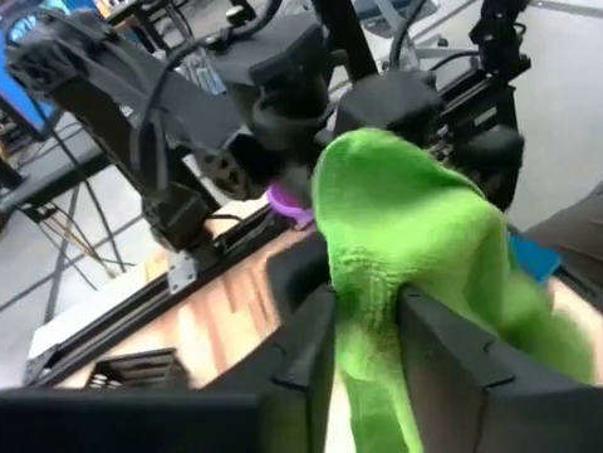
- Determine whether pixel column 461, row 72 or the green cloth located at column 367, row 271 is closer to the camera.
- The green cloth located at column 367, row 271
- What depth would a depth sensor at the camera report for pixel column 64, row 292, in cm?
- 279.5cm
- closer one? pixel column 426, row 288 / pixel column 160, row 199
- Pixel column 426, row 288
- What's the camera's distance to pixel column 573, row 243, in cm?
- 64.1cm
- Report the depth difference of pixel column 593, row 37 with respect to pixel column 172, row 366. Give it in cm.
- 135.8cm
